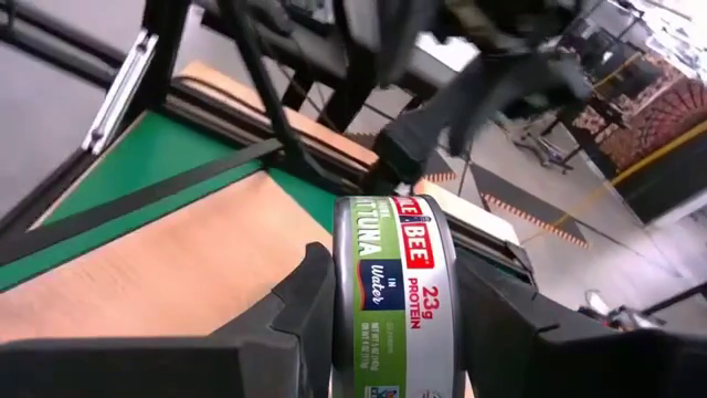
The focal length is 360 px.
| measured depth of the label wall seen at [389, 278] | 0.10 m |
| depth to the surface at [661, 209] | 4.66 m |
| closer: the surface at [673, 121] or the surface at [379, 150] | the surface at [379, 150] |
| d(the surface at [479, 284], the surface at [379, 150]) | 0.50 m |
| the surface at [479, 284]-the surface at [682, 170] closer to camera | the surface at [479, 284] |
| sensor-to-surface at [500, 368] distance | 0.07 m |
| straight-line distance the surface at [500, 368] to the label wall seen at [389, 278] | 0.03 m |
| camera depth of the surface at [384, 311] | 0.09 m |
